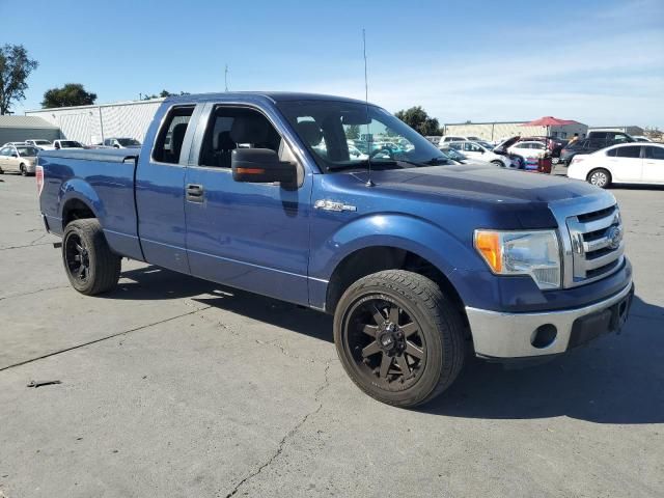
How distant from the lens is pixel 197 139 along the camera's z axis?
449 cm

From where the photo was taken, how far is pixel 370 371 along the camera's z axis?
3.52 m

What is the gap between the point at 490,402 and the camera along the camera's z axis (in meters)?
3.54

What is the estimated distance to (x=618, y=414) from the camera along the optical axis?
3.36 meters

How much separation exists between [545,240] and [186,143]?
116 inches

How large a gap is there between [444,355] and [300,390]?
3.51 ft

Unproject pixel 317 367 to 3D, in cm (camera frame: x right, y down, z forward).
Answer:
(-10, 87, 405)

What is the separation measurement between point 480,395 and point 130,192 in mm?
3464

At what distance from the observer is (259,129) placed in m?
4.26

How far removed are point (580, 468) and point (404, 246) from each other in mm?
1482

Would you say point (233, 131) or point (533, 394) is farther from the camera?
point (233, 131)

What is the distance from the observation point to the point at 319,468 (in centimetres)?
281

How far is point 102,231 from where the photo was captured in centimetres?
553

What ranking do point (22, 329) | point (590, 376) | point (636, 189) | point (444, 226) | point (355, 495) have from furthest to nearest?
point (636, 189) → point (22, 329) → point (590, 376) → point (444, 226) → point (355, 495)

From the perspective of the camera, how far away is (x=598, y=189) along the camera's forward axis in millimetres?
3766

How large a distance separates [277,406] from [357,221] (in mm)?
1264

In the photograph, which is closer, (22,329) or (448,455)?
(448,455)

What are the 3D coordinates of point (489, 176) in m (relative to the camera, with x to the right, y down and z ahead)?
(1.07, -0.49, 3.74)

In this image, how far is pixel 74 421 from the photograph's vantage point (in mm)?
3240

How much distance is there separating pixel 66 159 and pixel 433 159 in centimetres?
383

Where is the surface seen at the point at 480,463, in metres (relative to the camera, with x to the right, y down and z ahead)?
(0.77, 1.11, 2.85)

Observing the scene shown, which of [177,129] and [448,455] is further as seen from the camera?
[177,129]

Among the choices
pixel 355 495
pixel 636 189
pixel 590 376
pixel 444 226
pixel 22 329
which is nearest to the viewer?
pixel 355 495
